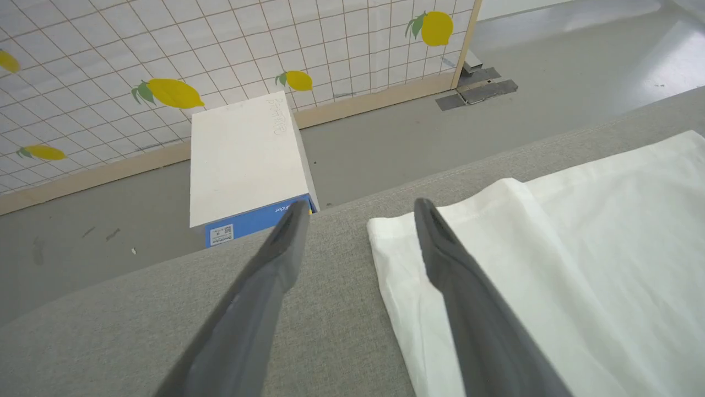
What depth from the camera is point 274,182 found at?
1.705ft

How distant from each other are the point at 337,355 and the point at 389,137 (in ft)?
2.06

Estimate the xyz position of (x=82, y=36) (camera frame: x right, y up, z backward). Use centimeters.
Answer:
(-45.3, 25.7, -43.1)

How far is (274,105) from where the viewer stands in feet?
2.05

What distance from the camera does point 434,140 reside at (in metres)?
0.73

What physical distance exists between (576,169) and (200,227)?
1.798ft

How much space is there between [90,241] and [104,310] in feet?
2.07

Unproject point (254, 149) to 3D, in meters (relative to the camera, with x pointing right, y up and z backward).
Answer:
(-0.200, 0.082, -0.564)

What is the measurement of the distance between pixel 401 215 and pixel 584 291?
0.453 feet

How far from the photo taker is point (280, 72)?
0.60 metres

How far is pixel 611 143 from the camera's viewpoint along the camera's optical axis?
0.839 feet

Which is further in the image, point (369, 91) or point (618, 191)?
point (369, 91)

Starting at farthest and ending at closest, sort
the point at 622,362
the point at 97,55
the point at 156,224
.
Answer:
the point at 156,224, the point at 97,55, the point at 622,362

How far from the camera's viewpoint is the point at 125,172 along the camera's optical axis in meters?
0.71

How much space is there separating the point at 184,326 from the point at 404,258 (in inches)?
6.86

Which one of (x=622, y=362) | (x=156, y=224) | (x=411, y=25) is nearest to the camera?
(x=622, y=362)

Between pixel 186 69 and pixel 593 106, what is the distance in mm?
1054

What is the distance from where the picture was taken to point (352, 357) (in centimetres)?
17.7

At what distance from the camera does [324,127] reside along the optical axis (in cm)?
77.8

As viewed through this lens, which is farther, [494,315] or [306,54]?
[306,54]

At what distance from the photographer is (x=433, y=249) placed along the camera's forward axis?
0.312 ft

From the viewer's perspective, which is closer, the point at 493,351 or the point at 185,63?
the point at 493,351

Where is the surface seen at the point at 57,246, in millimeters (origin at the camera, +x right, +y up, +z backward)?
(-751, -147, -656)
